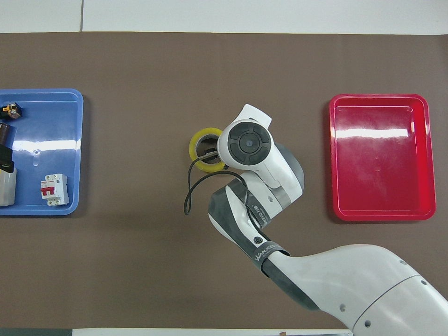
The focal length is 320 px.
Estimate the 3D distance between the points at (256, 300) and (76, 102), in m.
0.71
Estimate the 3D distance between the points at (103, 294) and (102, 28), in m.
0.72
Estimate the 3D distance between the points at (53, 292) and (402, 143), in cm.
99.0
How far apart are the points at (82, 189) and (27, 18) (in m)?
0.52
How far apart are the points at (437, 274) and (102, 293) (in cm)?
86.3
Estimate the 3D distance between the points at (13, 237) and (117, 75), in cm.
51.3
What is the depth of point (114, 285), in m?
0.82
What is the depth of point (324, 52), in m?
0.89
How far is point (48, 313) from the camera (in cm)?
81.0
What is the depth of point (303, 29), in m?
0.91
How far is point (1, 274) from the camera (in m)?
0.82
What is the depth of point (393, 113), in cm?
87.4
